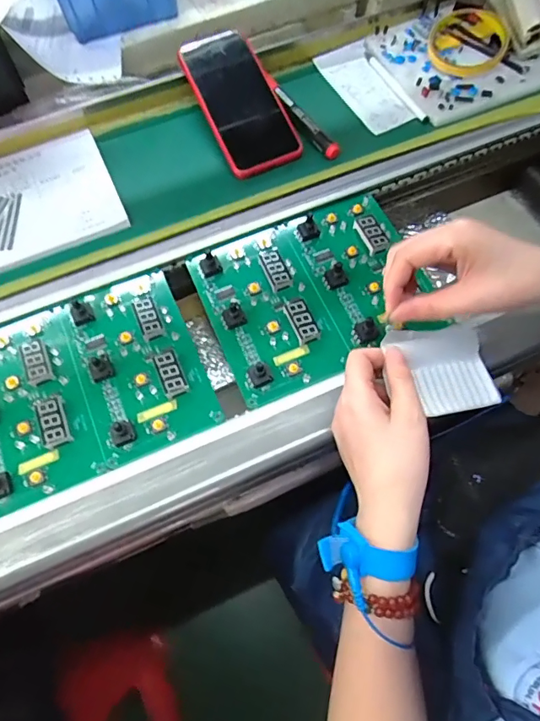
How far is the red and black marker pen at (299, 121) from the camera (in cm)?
50.3
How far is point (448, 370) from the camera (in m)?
0.331
